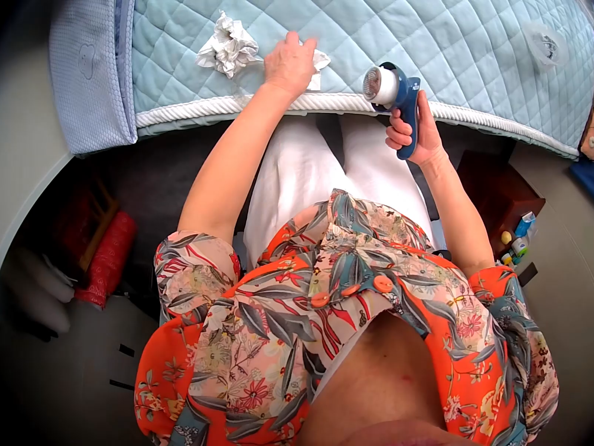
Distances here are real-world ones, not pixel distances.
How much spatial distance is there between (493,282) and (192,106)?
22.04 inches

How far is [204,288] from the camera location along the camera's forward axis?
18.7 centimetres

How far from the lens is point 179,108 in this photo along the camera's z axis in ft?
1.220

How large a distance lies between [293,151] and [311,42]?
236 mm

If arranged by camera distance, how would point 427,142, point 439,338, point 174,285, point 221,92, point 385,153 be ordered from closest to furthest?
point 439,338 → point 174,285 → point 427,142 → point 221,92 → point 385,153

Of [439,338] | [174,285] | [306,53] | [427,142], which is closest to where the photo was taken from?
[439,338]

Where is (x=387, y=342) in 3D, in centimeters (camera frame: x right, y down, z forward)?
(7.3, 10.0, 15.9)

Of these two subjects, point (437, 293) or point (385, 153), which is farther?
point (385, 153)

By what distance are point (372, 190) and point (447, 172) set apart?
13.1 cm

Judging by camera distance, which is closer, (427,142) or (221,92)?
(427,142)

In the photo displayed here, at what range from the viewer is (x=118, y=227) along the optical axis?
3.781ft

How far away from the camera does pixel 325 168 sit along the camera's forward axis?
0.413 metres

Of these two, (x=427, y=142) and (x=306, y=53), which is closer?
(x=306, y=53)

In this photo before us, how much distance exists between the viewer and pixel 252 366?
0.402 ft

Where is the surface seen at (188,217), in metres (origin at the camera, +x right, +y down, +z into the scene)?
(-0.125, -0.006, 0.242)

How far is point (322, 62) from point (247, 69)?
134mm

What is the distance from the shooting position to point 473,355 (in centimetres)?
10.8

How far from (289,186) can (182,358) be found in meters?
0.315

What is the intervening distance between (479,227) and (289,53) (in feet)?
1.251

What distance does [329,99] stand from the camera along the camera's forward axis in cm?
38.5

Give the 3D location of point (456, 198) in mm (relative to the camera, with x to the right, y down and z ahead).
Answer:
(244, -35, 289)

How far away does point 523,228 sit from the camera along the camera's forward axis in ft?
2.549

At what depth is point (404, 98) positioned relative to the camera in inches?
10.36
